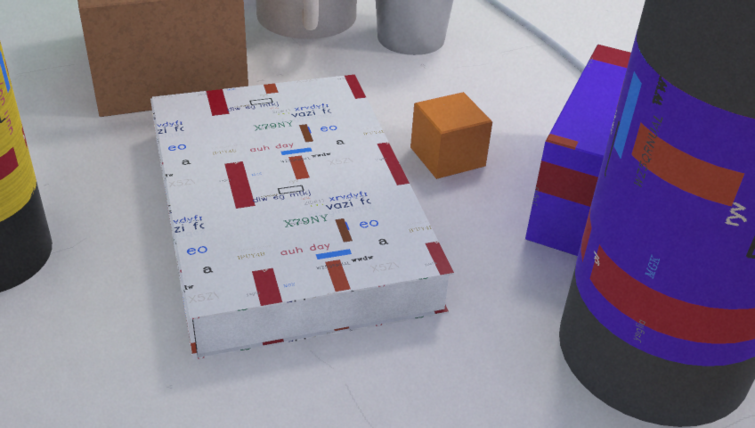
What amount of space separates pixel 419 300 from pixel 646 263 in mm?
117

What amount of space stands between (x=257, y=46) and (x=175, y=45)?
0.096 meters

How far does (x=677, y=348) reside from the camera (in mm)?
346

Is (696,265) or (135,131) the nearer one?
(696,265)

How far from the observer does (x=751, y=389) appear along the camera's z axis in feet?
1.290

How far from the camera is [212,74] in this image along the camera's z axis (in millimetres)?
536

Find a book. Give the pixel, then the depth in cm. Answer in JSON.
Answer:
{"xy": [291, 216], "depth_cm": 42.8}

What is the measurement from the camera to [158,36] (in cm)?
50.9

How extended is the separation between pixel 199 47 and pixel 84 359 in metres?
0.212

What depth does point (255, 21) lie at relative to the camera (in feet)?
2.070

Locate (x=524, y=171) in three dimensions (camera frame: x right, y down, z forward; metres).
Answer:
(0.085, -0.025, 0.509)

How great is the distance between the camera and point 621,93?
1.081ft

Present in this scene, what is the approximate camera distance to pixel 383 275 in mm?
399

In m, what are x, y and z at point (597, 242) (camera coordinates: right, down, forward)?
(0.089, 0.012, 0.354)

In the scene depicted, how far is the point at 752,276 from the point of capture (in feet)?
1.043

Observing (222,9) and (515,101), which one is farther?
(515,101)

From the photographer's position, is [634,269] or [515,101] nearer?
[634,269]

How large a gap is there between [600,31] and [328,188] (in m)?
0.298
